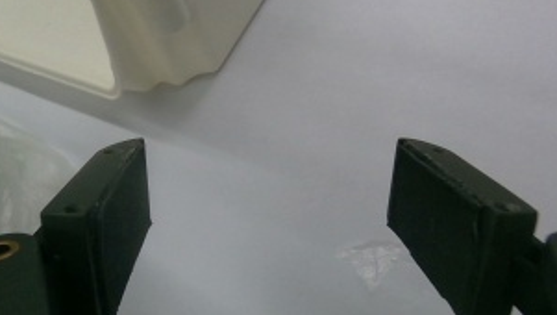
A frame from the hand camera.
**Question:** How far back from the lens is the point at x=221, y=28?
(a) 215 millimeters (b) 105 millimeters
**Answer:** (a) 215 millimeters

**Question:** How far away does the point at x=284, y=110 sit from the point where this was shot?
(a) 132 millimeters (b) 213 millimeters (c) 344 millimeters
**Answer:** (b) 213 millimeters

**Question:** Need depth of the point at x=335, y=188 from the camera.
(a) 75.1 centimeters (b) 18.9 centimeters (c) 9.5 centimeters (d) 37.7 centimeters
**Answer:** (b) 18.9 centimeters

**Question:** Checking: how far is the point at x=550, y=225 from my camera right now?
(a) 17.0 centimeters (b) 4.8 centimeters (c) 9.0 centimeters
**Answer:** (a) 17.0 centimeters

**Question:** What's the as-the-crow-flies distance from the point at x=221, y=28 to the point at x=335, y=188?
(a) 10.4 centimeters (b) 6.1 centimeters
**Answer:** (a) 10.4 centimeters

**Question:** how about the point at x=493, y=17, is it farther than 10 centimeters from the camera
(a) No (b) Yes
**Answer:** (b) Yes

